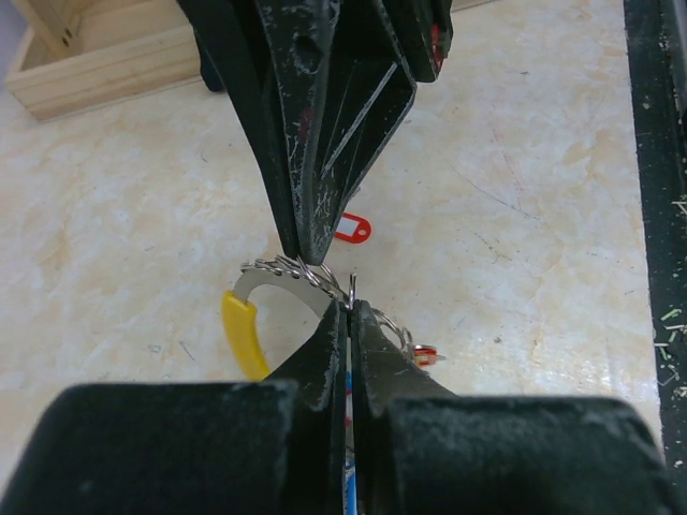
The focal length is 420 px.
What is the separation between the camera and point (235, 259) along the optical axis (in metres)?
0.32

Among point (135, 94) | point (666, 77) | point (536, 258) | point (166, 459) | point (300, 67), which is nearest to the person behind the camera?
point (166, 459)

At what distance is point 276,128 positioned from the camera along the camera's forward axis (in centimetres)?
13.0

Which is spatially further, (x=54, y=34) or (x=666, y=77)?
(x=54, y=34)

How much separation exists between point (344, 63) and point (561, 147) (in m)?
0.25

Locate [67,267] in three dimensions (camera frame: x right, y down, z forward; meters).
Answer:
(-0.236, 0.008, 0.347)

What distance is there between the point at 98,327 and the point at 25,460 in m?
0.32

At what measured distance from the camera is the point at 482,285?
0.28m

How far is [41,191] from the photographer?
1.334 ft

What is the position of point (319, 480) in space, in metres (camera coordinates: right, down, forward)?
(-0.004, 0.031, 0.059)

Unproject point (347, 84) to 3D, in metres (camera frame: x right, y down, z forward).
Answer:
(-0.001, -0.060, 0.144)

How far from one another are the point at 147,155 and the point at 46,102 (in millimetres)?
154

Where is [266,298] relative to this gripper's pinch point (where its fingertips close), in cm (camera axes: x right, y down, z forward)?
(-6.0, 1.0, 15.0)

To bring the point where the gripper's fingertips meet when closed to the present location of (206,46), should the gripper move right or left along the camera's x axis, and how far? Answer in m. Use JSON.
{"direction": "left", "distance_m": 0.041}

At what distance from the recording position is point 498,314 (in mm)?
265

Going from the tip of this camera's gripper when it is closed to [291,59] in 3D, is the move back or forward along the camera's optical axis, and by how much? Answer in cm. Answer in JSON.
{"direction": "back", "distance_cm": 3.8}

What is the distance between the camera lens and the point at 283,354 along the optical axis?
0.901 ft

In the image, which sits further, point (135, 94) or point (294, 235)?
point (135, 94)

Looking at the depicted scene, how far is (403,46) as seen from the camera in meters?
0.14

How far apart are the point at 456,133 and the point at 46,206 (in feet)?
1.26

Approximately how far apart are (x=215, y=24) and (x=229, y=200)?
25.6 centimetres

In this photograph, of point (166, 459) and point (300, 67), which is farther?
point (300, 67)

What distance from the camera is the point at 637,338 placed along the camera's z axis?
0.798ft

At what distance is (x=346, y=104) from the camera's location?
0.14 metres

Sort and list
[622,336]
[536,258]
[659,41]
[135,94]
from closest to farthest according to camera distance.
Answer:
1. [622,336]
2. [536,258]
3. [659,41]
4. [135,94]

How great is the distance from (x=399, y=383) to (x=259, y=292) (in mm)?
234

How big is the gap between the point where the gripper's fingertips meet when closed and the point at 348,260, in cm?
15.7
